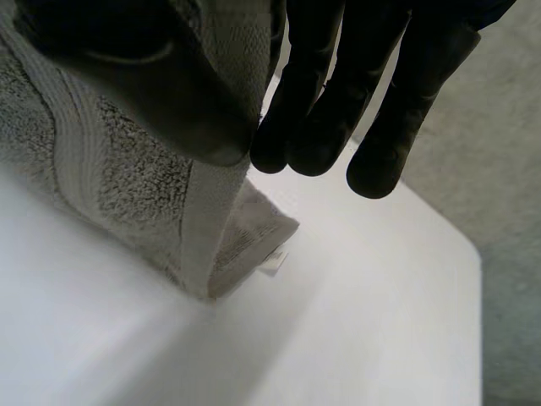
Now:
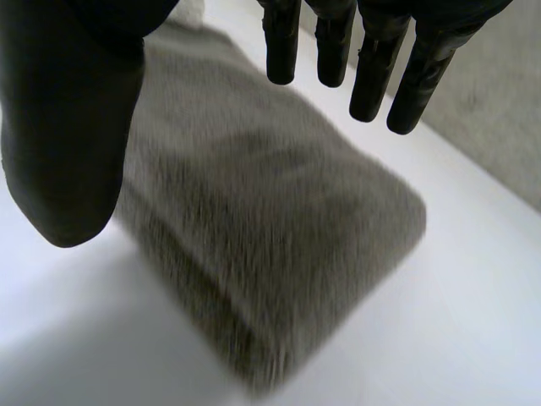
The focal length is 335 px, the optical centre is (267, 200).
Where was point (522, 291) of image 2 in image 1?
[323, 219]
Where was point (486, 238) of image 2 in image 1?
[313, 185]
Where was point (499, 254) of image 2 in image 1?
[318, 196]
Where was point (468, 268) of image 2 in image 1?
[280, 204]
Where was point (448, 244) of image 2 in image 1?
[270, 188]
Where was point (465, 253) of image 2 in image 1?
[283, 194]
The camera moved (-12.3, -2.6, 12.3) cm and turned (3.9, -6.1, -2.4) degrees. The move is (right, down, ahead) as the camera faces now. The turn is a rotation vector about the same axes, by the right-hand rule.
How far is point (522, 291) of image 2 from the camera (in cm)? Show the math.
Match in image 1: (323, 219)
Lens distortion: small
Corrected for the turn = (323, 219) rotated by (-3.9, 6.1, 2.4) degrees = (360, 246)
Parallax in x = 360 − 522 = -162 px
Pixels from centre = 360 − 267 = 93 px
Depth = (focal length × move right − pixels from centre × move ahead) / parallax = (335 × (-12.3) − 93 × 12.3) / (-162) = (-4120.5 − 1143.9) / (-162) = -5264.4 / (-162) = 32.5 cm
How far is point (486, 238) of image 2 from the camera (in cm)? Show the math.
Match in image 1: (313, 185)
Lens distortion: small
Corrected for the turn = (313, 185) rotated by (-3.9, 6.1, 2.4) degrees = (350, 210)
Parallax in x = 350 − 486 = -136 px
Pixels from centre = 350 − 267 = 83 px
Depth = (focal length × move right − pixels from centre × move ahead) / parallax = (335 × (-12.3) − 83 × 12.3) / (-136) = (-4120.5 − 1020.9) / (-136) = -5141.4 / (-136) = 37.8 cm
